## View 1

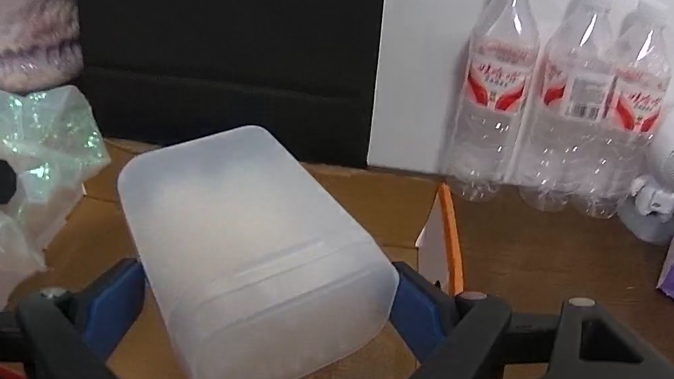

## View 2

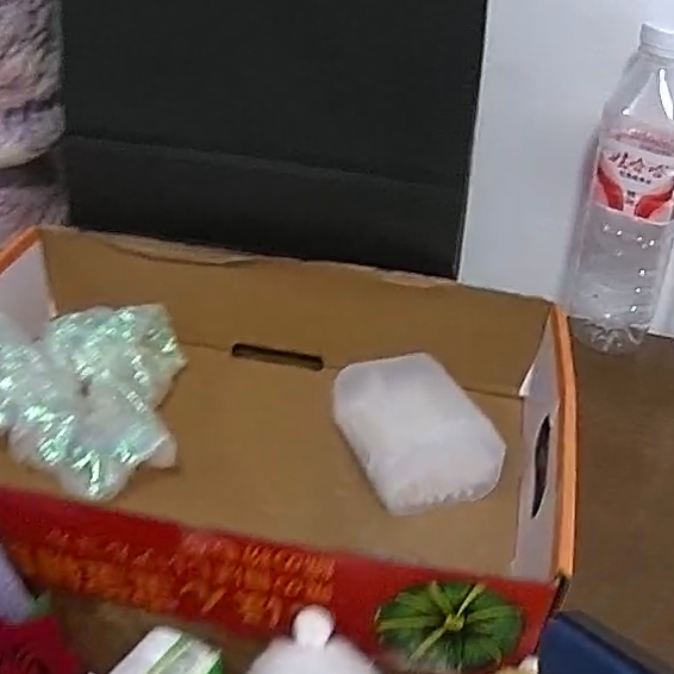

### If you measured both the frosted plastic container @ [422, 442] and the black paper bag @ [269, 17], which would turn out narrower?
The frosted plastic container

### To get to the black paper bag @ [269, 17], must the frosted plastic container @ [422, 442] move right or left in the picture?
Left

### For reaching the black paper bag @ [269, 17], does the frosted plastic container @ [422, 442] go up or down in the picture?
Up

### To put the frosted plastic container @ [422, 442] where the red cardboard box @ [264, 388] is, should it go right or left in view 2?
Left

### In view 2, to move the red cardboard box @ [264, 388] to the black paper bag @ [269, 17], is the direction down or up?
Up

